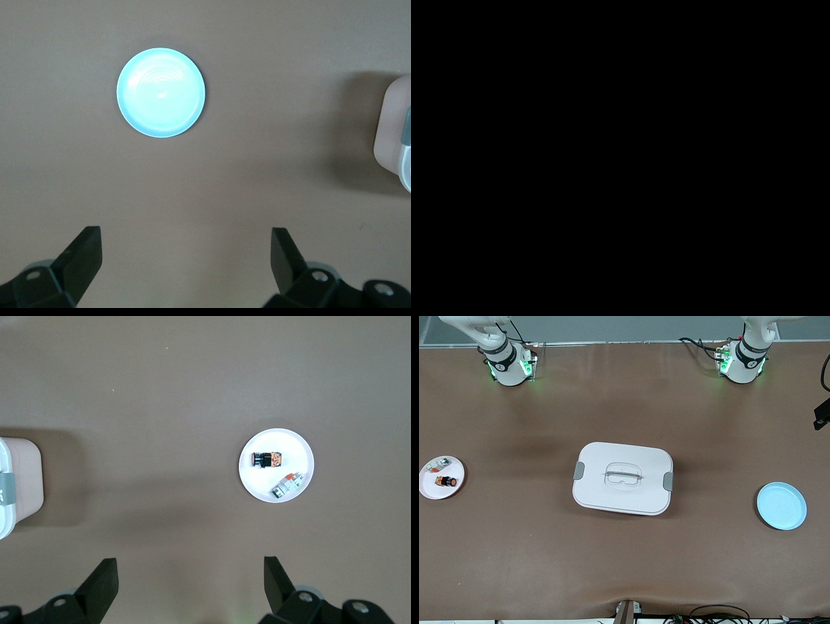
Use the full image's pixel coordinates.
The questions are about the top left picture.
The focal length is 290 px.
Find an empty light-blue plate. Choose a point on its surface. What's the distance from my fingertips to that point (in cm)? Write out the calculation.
Where the fingertips would meet: pixel (186, 244), depth: about 16.4 cm
Empty light-blue plate: pixel (161, 93), depth: about 60.5 cm
Ahead = object depth - fingertip depth = 60.5 - 16.4 = 44.1 cm
Right of the fingertips: about -7.8 cm
Down from the fingertips: about -14.9 cm
Total distance = sqrt(ahead^2 + right^2 + down^2) = sqrt(44.1^2 + (-7.8)^2 + (-14.9)^2) = 47.2 cm
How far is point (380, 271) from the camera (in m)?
0.652
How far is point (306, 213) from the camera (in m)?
0.639
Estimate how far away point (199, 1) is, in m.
0.585
